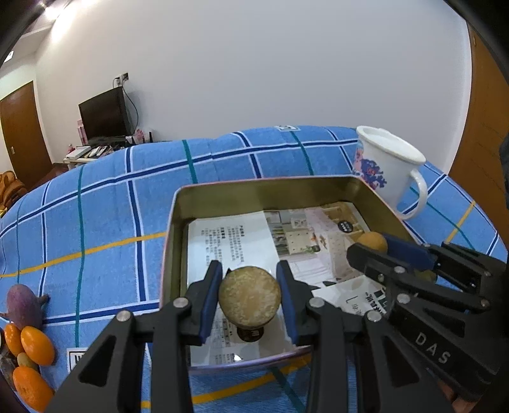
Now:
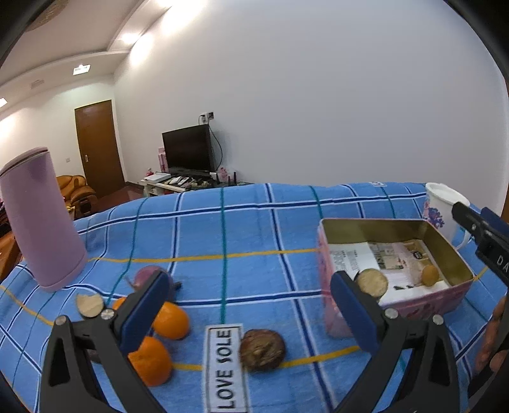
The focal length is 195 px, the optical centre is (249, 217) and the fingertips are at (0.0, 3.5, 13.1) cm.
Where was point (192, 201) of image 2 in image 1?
[55, 190]
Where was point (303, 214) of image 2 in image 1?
[170, 181]
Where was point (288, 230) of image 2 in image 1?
[150, 207]
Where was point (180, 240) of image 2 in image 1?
[47, 241]
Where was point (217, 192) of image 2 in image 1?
[77, 172]
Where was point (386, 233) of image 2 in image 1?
[295, 196]
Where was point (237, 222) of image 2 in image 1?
[93, 207]
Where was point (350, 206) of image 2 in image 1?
[239, 160]
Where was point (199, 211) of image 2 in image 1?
[60, 200]
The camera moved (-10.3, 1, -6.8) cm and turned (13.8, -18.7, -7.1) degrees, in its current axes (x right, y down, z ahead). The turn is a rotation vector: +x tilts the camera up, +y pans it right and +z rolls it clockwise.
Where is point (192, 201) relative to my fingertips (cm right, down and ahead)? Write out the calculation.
In image 1: (55, 190)
Lens distortion: too large to triangulate
Estimated depth ≈ 32.1 cm
Right of the camera ≈ -9.6 cm
Down from the camera ≈ -2.6 cm
Offset = (right, down, depth) − fingertips = (-9.6, -2.6, 32.1) − (0.0, 3.5, 13.1) = (-9.6, -6.1, 19.0) cm
Between the fingers? no
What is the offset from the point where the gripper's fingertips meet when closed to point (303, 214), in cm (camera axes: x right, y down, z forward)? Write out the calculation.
In image 1: (170, 181)
Lens distortion: too large to triangulate
Estimated depth ≈ 30.1 cm
Right of the camera ≈ 8.6 cm
Down from the camera ≈ -0.5 cm
Offset = (right, down, depth) − fingertips = (8.6, -0.5, 30.1) − (0.0, 3.5, 13.1) = (8.6, -4.0, 17.0) cm
Between the fingers? no
